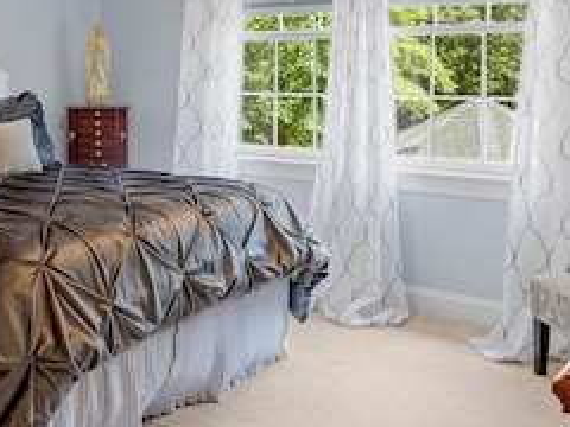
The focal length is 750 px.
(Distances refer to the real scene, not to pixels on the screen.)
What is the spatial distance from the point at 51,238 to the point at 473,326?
2489 mm

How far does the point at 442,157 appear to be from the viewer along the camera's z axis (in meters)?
4.08

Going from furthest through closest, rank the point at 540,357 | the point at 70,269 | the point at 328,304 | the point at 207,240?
1. the point at 328,304
2. the point at 540,357
3. the point at 207,240
4. the point at 70,269

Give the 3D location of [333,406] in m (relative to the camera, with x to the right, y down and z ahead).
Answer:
(0.17, 0.71, 3.03)

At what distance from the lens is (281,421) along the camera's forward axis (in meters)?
2.88

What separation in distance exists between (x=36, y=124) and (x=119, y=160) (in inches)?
35.8

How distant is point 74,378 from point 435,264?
2.45 meters

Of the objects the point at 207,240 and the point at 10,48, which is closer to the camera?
the point at 207,240

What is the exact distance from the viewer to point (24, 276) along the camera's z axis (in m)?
2.03

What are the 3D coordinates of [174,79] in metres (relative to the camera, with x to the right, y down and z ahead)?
(-0.74, -0.89, 4.86)

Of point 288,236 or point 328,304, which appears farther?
point 328,304

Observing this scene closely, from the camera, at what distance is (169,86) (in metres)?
4.89

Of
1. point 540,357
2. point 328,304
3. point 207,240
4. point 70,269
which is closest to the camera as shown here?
point 70,269

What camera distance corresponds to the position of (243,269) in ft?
9.52

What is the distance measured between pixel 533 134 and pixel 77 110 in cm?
280

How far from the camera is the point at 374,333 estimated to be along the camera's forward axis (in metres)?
3.89

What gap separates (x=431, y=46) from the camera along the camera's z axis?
405cm

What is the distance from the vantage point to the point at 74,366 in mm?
2056

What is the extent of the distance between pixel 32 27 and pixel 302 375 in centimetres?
288

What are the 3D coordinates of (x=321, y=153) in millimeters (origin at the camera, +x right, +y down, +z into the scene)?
(195, -353, 4277)

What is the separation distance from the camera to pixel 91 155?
4.78 m

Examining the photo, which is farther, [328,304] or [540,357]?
[328,304]

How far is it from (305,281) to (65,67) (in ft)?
8.47
